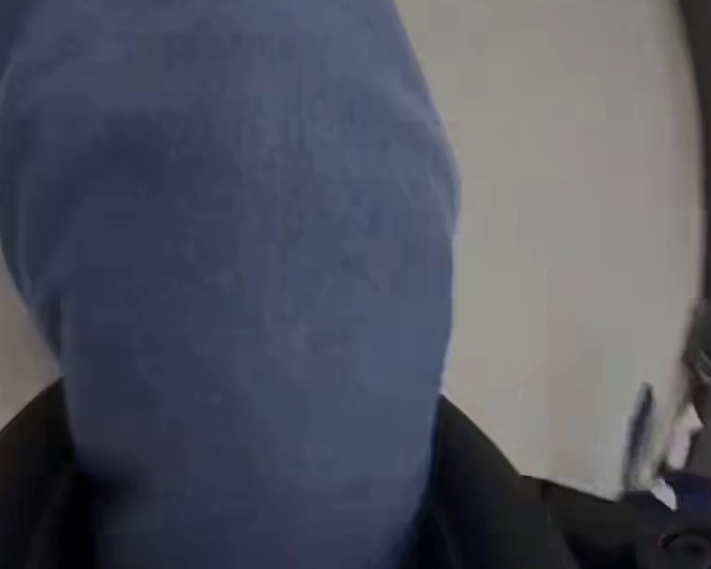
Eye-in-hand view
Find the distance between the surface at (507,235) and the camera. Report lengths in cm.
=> around 41.8 centimeters
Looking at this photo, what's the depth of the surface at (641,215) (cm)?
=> around 71.2 centimeters
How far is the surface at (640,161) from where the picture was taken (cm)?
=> around 70.4 centimeters
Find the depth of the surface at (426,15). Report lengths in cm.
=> around 32.4 centimeters
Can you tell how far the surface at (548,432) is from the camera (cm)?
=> around 53.0 centimeters
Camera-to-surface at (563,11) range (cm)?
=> around 49.9 centimeters
